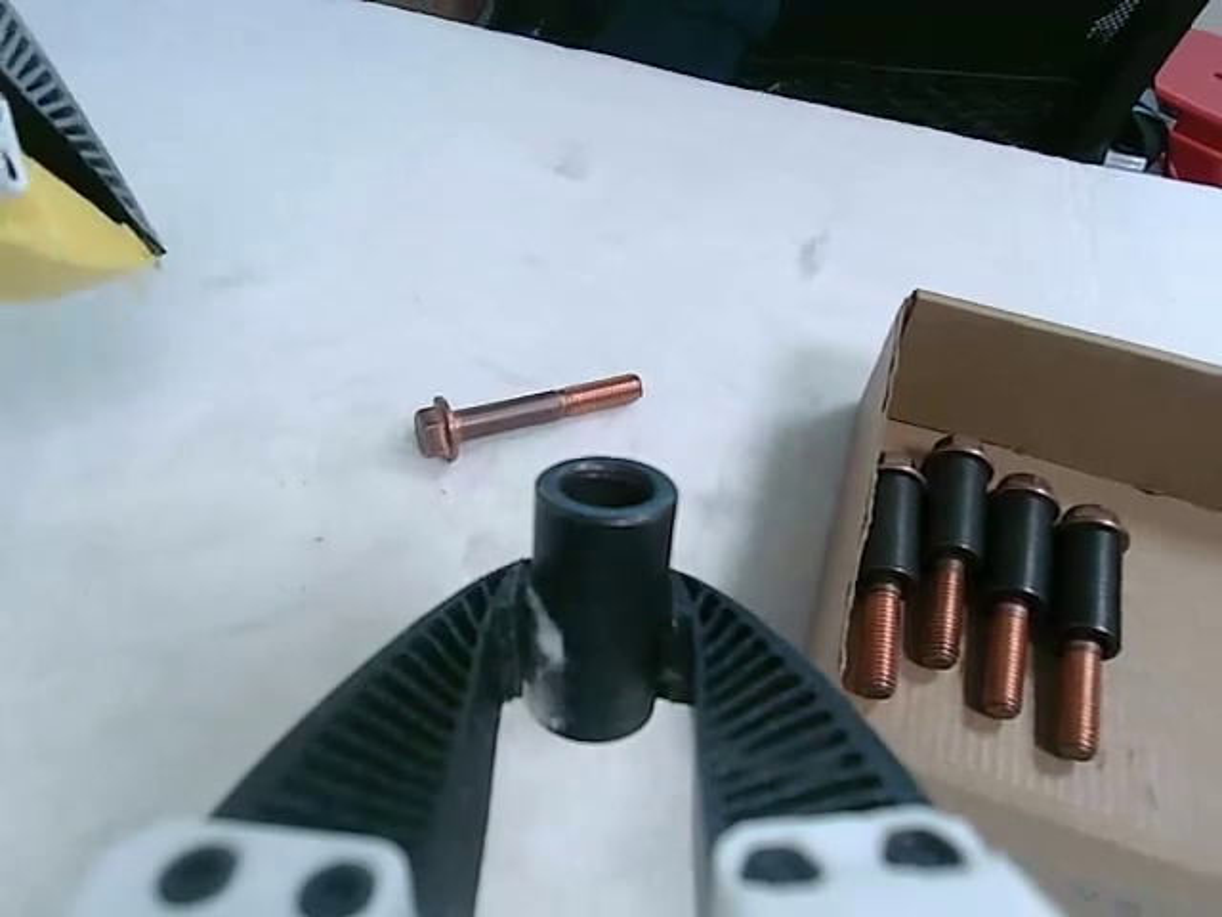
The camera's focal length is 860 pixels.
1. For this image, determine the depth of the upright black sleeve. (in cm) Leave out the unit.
11.6
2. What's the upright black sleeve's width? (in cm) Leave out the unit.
2.0
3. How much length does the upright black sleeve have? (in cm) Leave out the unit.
4.2
